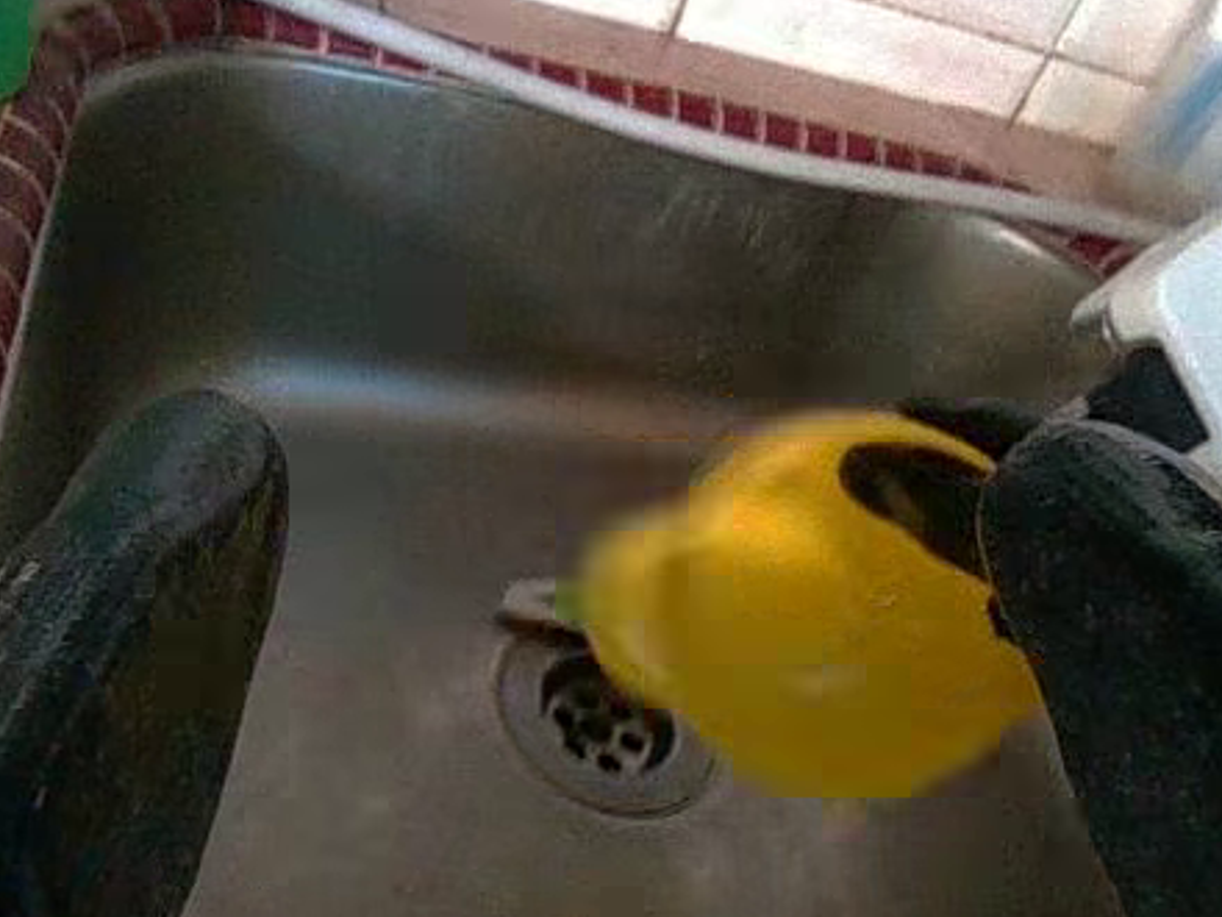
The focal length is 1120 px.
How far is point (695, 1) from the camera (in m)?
0.485
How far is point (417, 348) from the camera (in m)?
0.452
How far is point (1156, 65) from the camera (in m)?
0.560
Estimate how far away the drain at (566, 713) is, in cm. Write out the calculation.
Physical size ≈ 7.9 cm
Edge pixels: (502, 661), (681, 806)
Size in the image = √((681 − 502)² + (806 − 661)²) = 230 px
Depth = focal length × physical size ÷ size in the image = 1120 × 7.9 ÷ 230 = 38.5 cm
